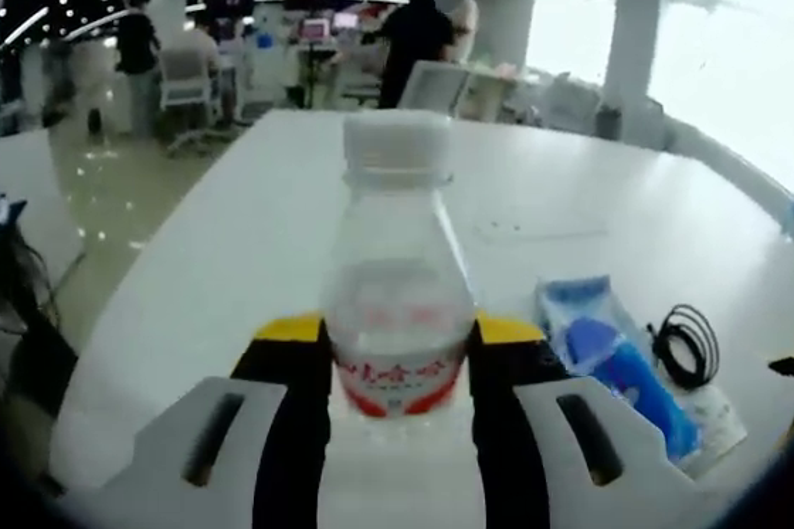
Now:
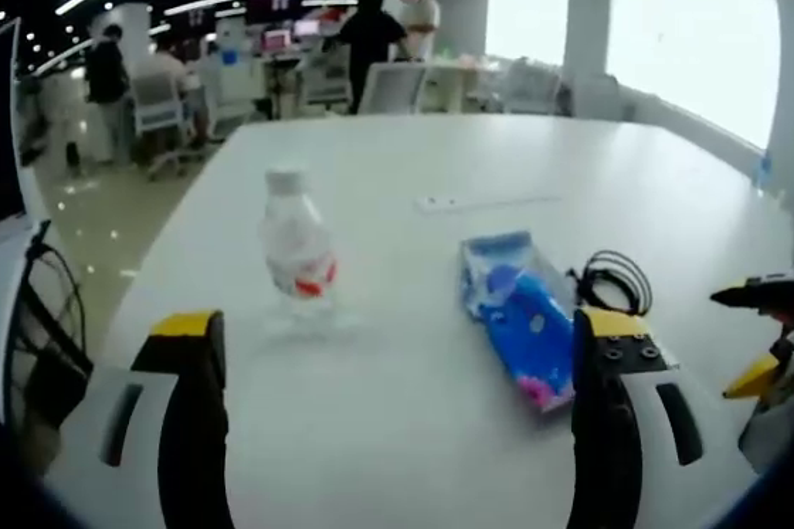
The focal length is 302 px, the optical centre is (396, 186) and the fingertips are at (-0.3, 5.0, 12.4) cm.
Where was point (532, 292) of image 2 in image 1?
[632, 361]
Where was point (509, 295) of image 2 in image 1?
[603, 362]
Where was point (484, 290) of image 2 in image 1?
[564, 347]
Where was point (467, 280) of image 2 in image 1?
[545, 331]
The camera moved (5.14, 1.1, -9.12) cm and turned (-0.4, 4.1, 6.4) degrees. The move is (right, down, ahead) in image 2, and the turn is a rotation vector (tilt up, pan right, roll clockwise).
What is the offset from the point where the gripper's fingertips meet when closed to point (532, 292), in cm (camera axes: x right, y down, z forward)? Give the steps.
Match in image 1: (632, 361)
Lens distortion: too large to triangulate
Depth ≈ 24.7 cm
Right of the camera ≈ 12.6 cm
Down from the camera ≈ 9.9 cm
Offset = (right, down, depth) − fingertips = (12.6, 9.9, 24.7) − (-0.3, 5.0, 12.4) = (12.9, 4.9, 12.3) cm
Between the fingers? no
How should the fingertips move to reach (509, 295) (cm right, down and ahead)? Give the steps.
Match in image 1: (603, 362)
Lens distortion: too large to triangulate
Depth ≈ 26.5 cm
Right of the camera ≈ 11.0 cm
Down from the camera ≈ 10.6 cm
Offset = (right, down, depth) − fingertips = (11.0, 10.6, 26.5) − (-0.3, 5.0, 12.4) = (11.3, 5.6, 14.1) cm
Between the fingers? no
